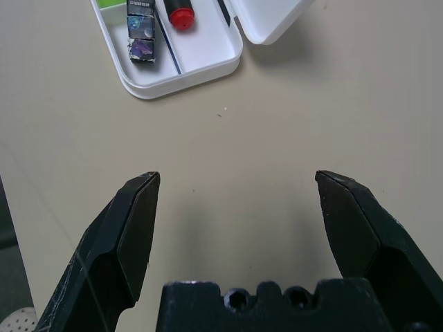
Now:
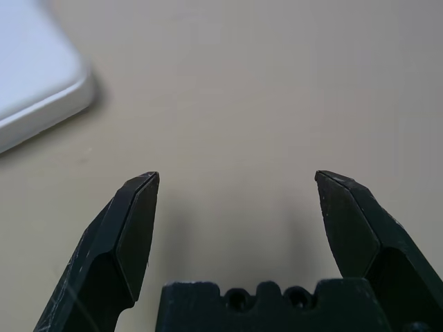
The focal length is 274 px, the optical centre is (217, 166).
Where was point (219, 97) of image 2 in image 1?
[355, 84]
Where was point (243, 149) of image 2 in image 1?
[365, 140]
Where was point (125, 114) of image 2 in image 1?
[268, 81]
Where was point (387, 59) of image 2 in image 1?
out of view
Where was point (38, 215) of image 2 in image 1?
[184, 148]
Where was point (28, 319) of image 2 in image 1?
[164, 224]
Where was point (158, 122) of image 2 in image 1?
[295, 95]
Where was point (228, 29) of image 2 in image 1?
[380, 17]
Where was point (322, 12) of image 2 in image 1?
out of view
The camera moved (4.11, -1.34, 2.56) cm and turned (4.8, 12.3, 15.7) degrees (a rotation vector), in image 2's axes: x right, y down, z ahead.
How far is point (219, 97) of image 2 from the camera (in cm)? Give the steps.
In image 1: (355, 84)
Lens distortion: small
Without the rotation = (355, 84) rotated by (-4.8, -12.3, -15.7) degrees = (265, 90)
Disparity in x = 265 - 219 = 46 px
Pixels from centre = 265 - 217 = 48 px
Depth = (focal length * move right - pixels from centre * move ahead) / disparity = (274 * 4.11 - 48 * 2.56) / 46 = (1126.14 - 122.88) / 46 = 1003.26 / 46 = 21.8 cm
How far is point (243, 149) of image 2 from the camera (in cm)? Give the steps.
In image 1: (365, 140)
Lens distortion: small
Without the rotation = (365, 140) rotated by (-4.8, -12.3, -15.7) degrees = (288, 136)
Disparity in x = 288 - 243 = 45 px
Pixels from centre = 288 - 217 = 71 px
Depth = (focal length * move right - pixels from centre * move ahead) / disparity = (274 * 4.11 - 71 * 2.56) / 45 = (1126.14 - 181.76) / 45 = 944.38 / 45 = 21.0 cm
